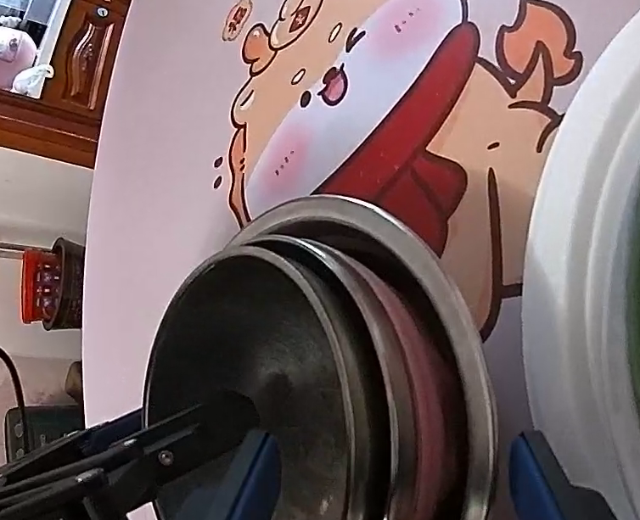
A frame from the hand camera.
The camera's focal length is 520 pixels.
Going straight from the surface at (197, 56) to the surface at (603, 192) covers 35.5 cm.
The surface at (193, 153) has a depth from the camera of 35.7 cm.
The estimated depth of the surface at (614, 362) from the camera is 11.7 cm.
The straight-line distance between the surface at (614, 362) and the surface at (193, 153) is 31.0 cm.
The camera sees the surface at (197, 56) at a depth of 39.6 cm.
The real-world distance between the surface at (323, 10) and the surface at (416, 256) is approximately 20.6 cm.
